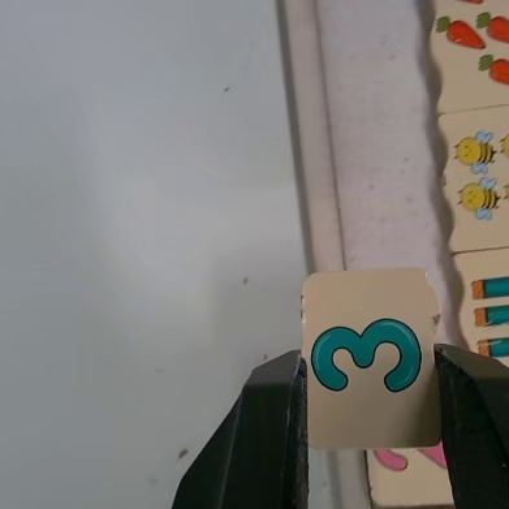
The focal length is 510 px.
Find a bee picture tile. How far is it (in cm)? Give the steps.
Position in the image: (499, 175)
Edge pixels: (493, 108), (506, 245)
Size in the image = sqrt((506 - 493)^2 + (245 - 108)^2) = 138 px
Real size ≈ 3.5 cm
Depth = focal length * real size / size in the image = 510 * 3.5 / 138 = 12.9 cm
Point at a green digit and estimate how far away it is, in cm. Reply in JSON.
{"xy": [387, 331], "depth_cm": 9.7}
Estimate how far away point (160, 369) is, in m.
0.15
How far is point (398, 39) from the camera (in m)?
0.14
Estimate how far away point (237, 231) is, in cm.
14.5
